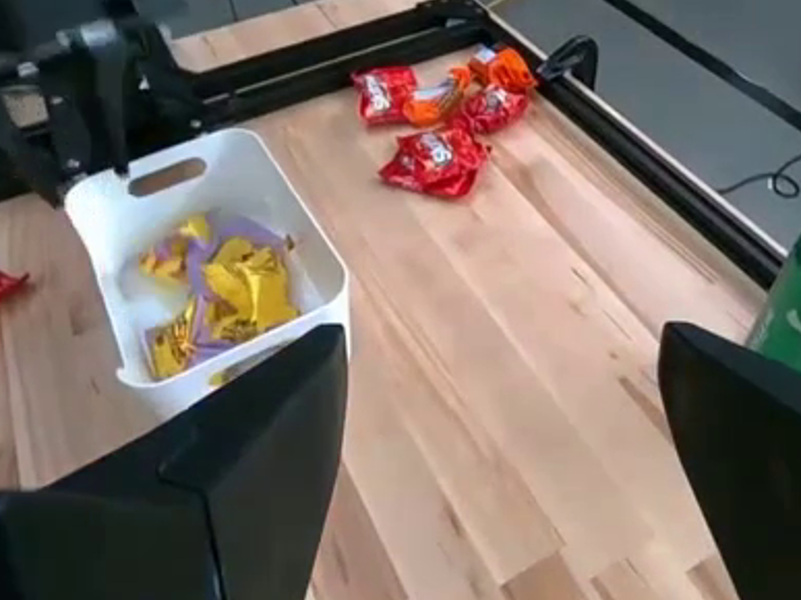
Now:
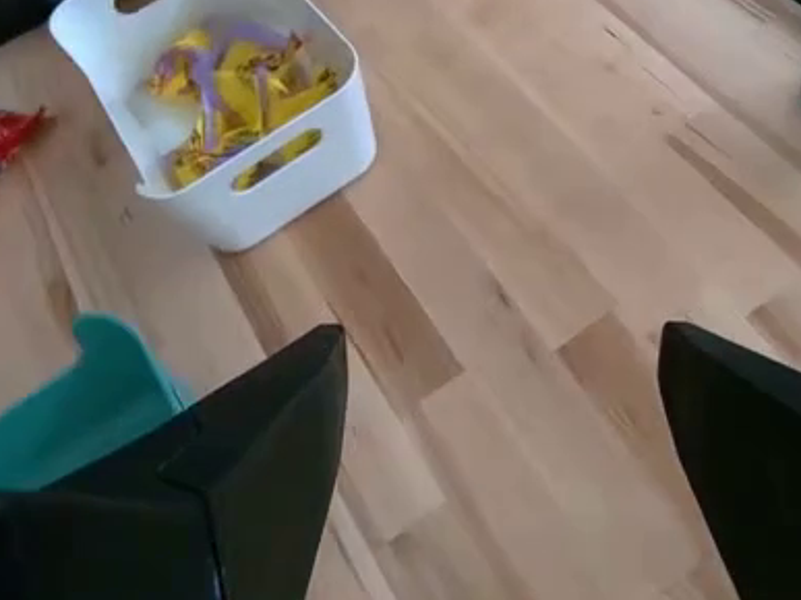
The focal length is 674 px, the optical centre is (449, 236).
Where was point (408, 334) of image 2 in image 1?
[356, 551]
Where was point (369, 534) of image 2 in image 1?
out of view
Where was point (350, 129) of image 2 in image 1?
hidden
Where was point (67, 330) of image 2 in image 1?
hidden
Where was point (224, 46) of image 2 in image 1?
[223, 239]
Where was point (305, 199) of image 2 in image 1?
hidden
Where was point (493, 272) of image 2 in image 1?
[447, 495]
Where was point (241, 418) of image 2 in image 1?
on the gripper
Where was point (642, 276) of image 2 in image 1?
[590, 517]
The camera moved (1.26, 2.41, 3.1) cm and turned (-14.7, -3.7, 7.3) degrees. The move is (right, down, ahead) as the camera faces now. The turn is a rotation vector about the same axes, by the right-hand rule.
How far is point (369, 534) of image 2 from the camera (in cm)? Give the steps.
In image 1: out of view, so can't triangulate
Estimated depth ≈ 32.7 cm
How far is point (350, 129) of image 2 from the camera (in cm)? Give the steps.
In image 1: hidden, so can't triangulate
Estimated depth ≈ 38.5 cm
